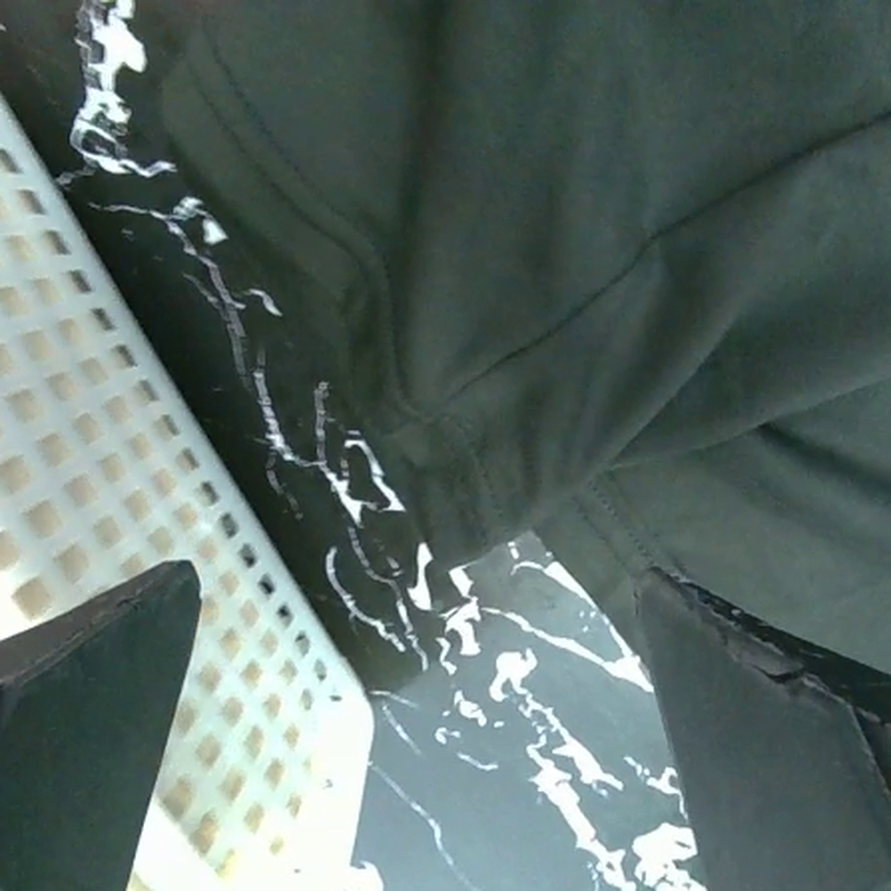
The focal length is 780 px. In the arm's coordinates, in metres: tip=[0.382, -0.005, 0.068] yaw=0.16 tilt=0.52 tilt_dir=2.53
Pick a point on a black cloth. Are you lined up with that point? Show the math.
Black cloth: at (704, 268)
Spot straight below the gripper: (506, 458)
Gap right in the picture ≈ 0.039 m
Gap up in the picture ≈ 0.053 m
Picture right, in the arm's axes = (cos(yaw), sin(yaw)) = (cos(0.16), sin(0.16)) = (0.987, 0.159)
Picture up, in the arm's axes = (-sin(yaw), cos(yaw)) = (-0.159, 0.987)
Move = gap right × picture right + gap up × picture up = 0.039 × (0.987, 0.159) + 0.053 × (-0.159, 0.987) = (0.030, 0.059) m
Goal = tip + move = (0.382, -0.005) + (0.030, 0.059) = (0.412, 0.054) m
Distance to move = √(0.030² + 0.059²) = 0.066 m
Lined up (within 0.02 m)? 0.066 ≥ 0.02, so no
